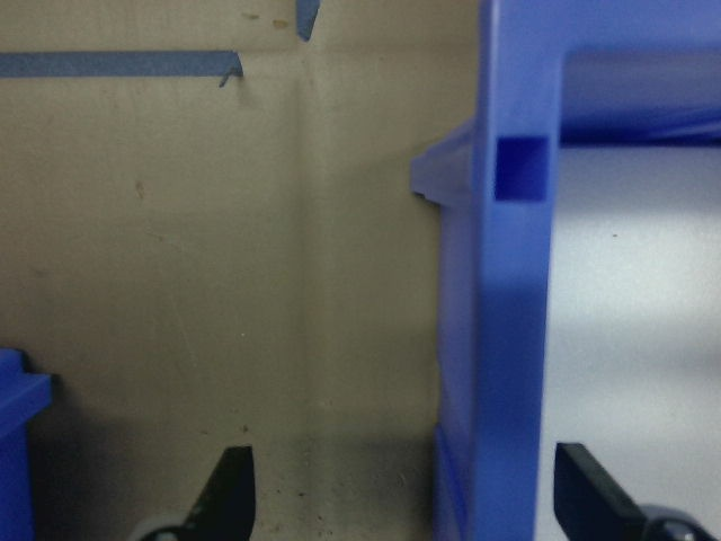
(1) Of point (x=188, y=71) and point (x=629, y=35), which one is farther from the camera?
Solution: point (x=188, y=71)
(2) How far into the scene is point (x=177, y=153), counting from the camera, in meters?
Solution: 0.215 m
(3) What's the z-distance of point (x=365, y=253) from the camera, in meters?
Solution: 0.222 m
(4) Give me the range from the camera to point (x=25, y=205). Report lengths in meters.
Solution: 0.219 m
